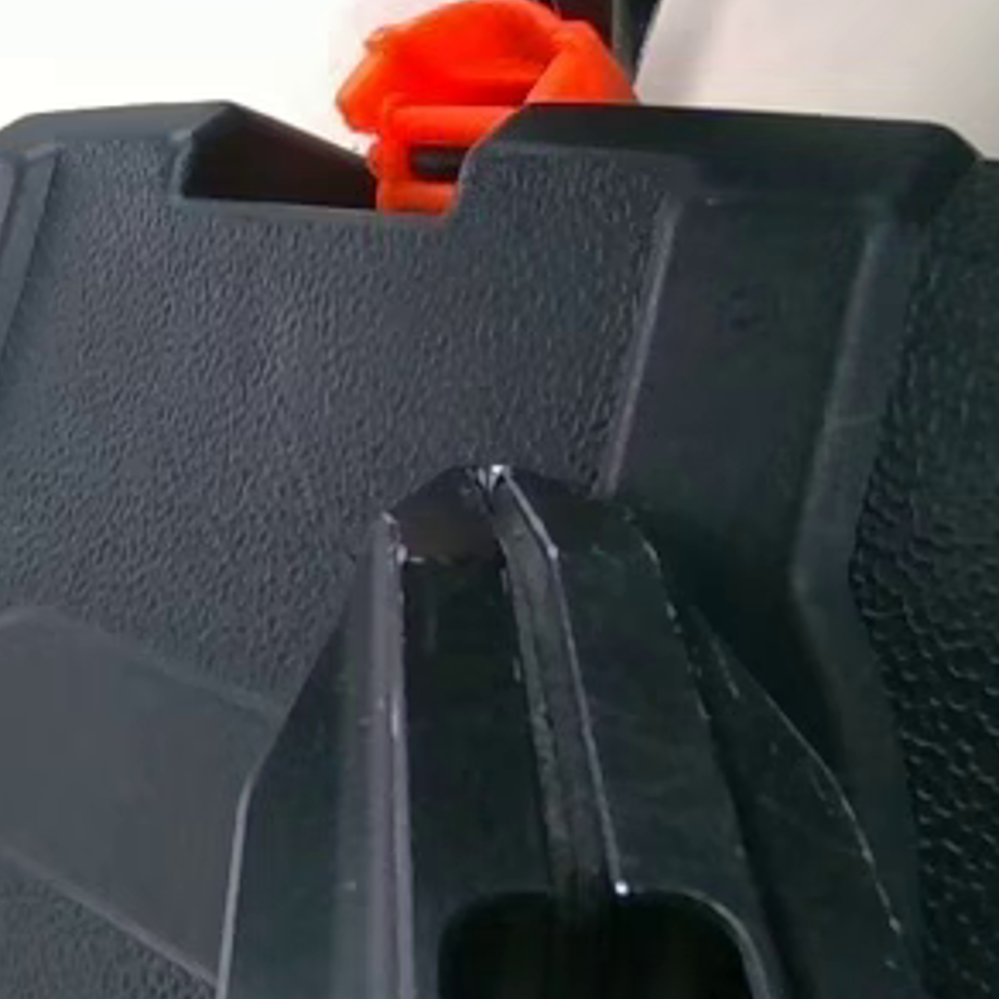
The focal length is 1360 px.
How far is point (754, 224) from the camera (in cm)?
9.7
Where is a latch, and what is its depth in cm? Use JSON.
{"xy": [466, 83], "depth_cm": 13.1}
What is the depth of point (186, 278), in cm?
12.7
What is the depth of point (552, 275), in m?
0.105
